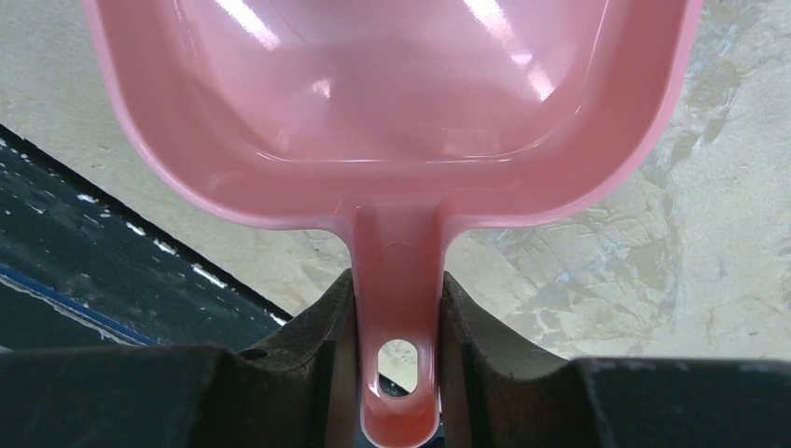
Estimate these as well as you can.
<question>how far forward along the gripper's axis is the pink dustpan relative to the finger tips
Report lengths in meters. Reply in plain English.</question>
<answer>I'd say 0.034m.</answer>
